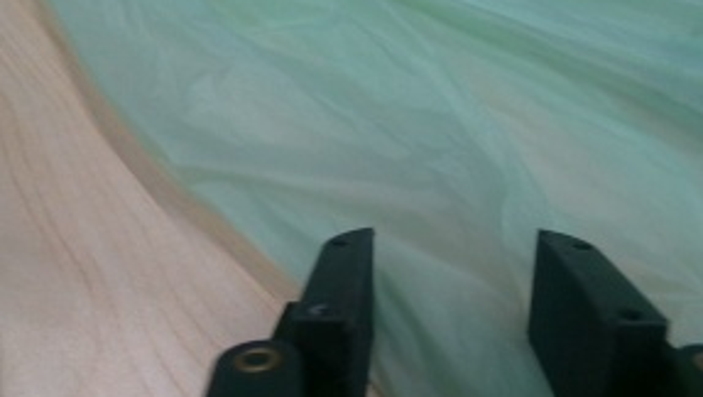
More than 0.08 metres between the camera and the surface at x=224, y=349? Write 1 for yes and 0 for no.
1
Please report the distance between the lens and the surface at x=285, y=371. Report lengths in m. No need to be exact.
Maybe 0.06 metres.
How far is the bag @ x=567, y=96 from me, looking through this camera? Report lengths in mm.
Its depth is about 135 millimetres.
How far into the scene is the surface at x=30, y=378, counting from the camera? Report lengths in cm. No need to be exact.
I'd say 11 centimetres.
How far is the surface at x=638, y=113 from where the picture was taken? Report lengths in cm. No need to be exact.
Around 13 centimetres.
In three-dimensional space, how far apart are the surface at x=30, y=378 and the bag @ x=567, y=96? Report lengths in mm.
It's about 139 millimetres.
